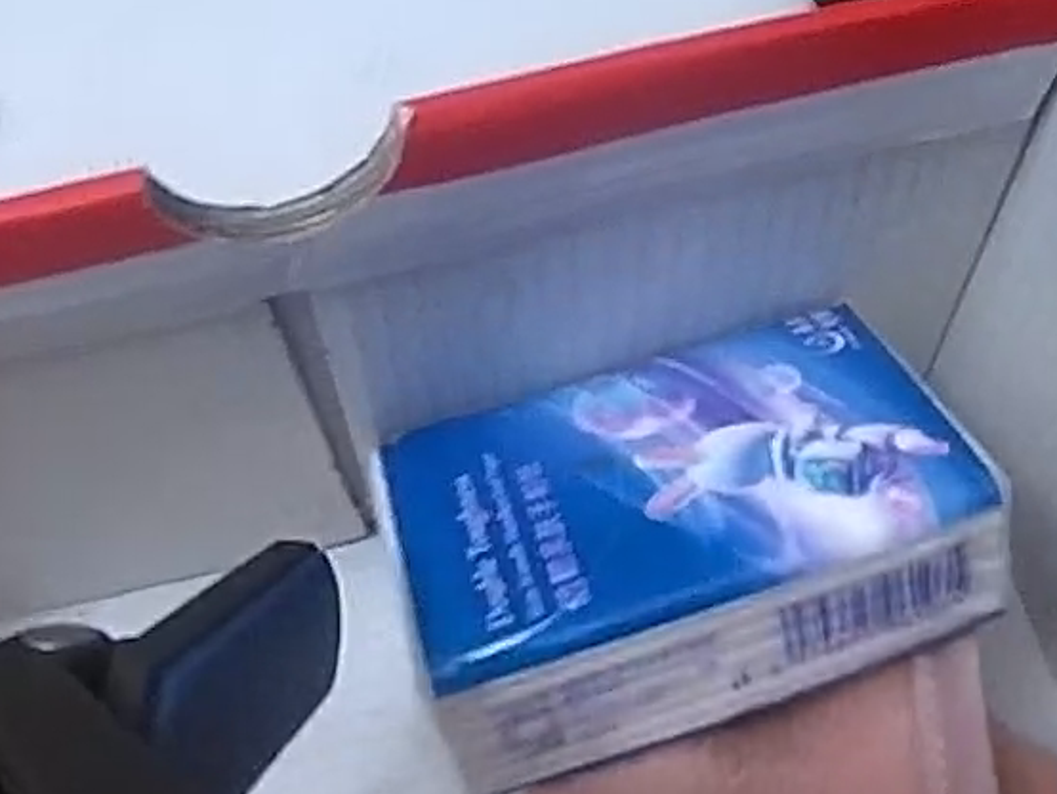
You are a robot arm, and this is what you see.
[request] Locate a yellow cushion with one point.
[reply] not in this picture
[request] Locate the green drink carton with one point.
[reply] can't see any green drink carton
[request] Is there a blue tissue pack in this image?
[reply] yes
